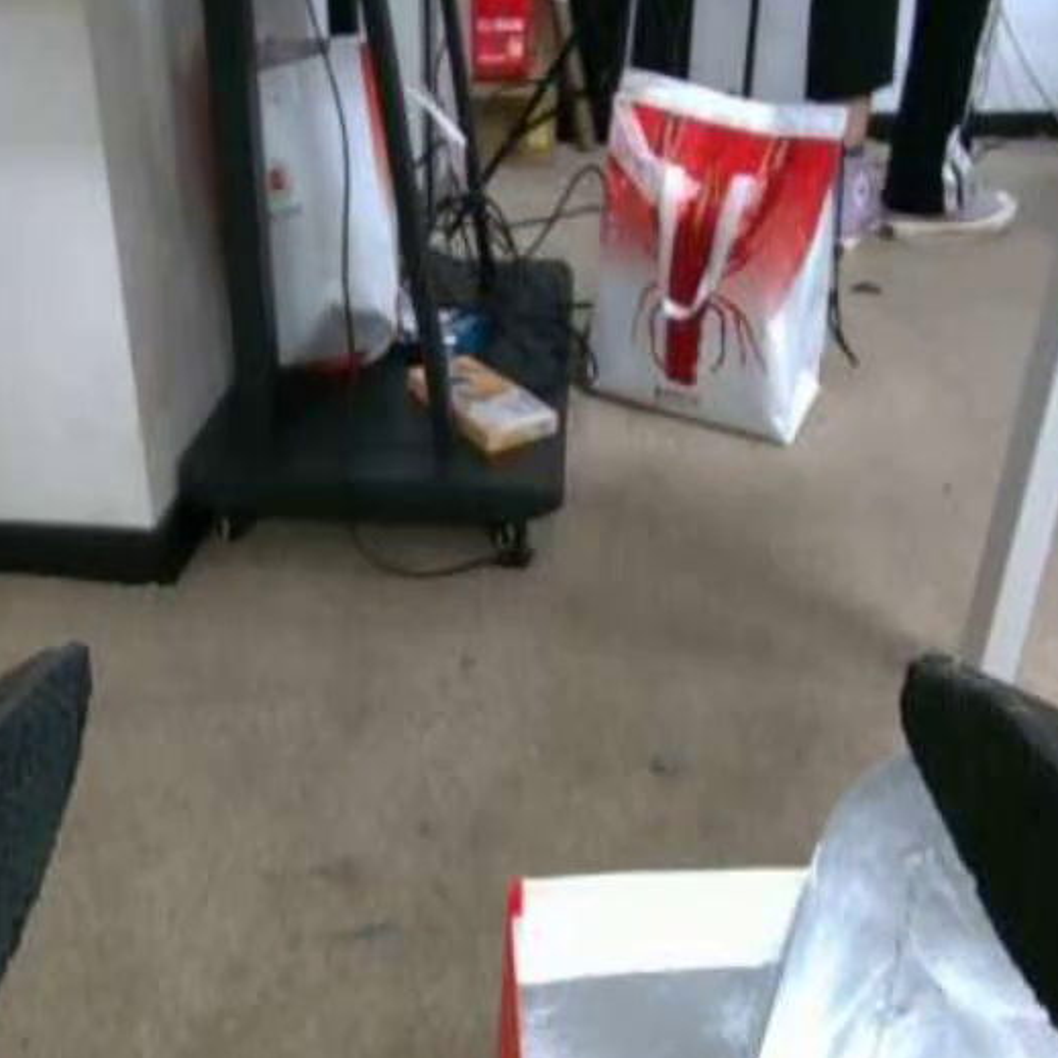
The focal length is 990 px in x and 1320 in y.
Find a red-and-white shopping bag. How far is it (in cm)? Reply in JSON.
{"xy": [720, 178], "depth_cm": 115.8}
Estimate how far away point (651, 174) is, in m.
1.207
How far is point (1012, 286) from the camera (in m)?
1.662
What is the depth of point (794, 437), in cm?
124.8
